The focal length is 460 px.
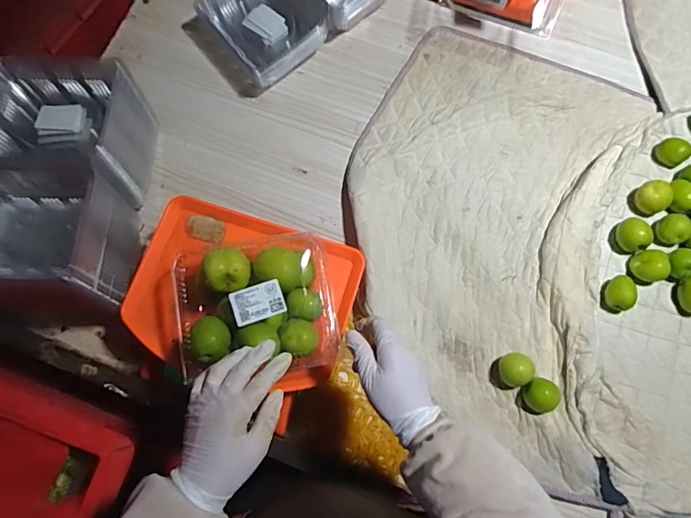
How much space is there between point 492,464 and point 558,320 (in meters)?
0.371

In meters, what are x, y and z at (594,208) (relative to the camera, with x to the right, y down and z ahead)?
(0.413, -0.084, 0.756)

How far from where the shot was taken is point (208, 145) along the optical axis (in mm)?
828

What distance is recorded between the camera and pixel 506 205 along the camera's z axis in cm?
78.4

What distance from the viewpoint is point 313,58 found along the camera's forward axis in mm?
871

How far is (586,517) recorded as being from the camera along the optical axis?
69.0 centimetres

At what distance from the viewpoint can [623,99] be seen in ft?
2.712

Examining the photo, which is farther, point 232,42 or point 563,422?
point 232,42

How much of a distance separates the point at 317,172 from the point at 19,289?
548mm

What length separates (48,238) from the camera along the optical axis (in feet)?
2.121

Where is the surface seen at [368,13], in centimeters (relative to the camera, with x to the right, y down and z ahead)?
(4.5, -48.0, 89.0)

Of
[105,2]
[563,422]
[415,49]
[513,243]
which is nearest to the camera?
[563,422]

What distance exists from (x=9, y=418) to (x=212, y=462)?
0.366 metres

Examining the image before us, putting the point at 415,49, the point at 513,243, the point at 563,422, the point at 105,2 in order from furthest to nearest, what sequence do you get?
the point at 105,2
the point at 415,49
the point at 513,243
the point at 563,422

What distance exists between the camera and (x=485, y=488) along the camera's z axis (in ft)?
1.353

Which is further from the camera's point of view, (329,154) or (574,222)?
(329,154)

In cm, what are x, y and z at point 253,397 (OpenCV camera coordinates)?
(-9.2, 13.9, 45.7)

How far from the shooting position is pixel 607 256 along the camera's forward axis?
0.762m

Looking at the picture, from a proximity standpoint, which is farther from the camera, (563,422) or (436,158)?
(436,158)

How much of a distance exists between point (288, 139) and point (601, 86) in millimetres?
582

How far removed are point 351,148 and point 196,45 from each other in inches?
14.56

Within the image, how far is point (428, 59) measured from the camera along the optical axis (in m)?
0.854

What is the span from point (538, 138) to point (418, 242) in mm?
298
